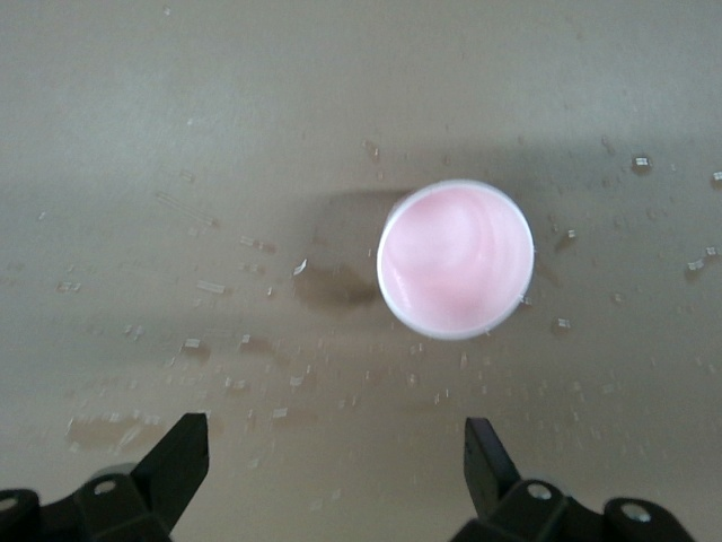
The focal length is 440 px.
Prompt: Quick one: depth of the surface at x=606, y=142? Give it in inches.
Response: 11.0 inches.

Prompt: Depth to the surface at x=451, y=60, please. Give it in inches.
Response: 10.4 inches.

Prompt: What depth would a depth sensor at the camera report for the surface at x=625, y=452? Give it in inches.
Response: 13.7 inches.

Prompt: i need the depth for the surface at x=221, y=72
Give it in inches.
Response: 10.3 inches.

Prompt: Estimate the camera's range to the surface at x=681, y=95. Give it in inches.
Response: 10.8 inches.

